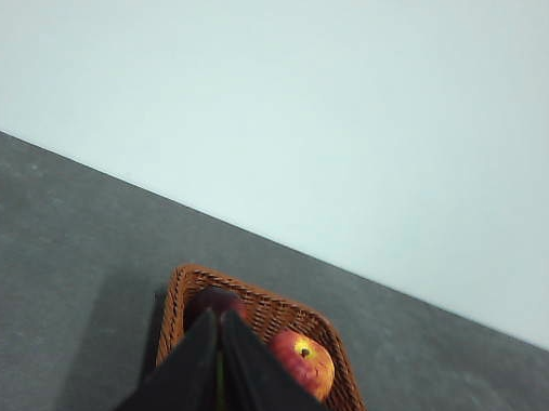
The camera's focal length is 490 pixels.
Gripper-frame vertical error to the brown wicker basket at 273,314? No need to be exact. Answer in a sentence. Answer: The gripper's vertical error to the brown wicker basket at 273,314, expressed in its own frame, is 0.23 m down.
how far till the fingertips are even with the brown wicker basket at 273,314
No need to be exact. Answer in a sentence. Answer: Moving straight along its axis, the tool tip reaches the level of the brown wicker basket at 273,314 after 0.36 m.
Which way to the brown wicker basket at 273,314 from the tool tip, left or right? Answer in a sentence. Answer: With respect to the fingers, the brown wicker basket at 273,314 is located on the right.
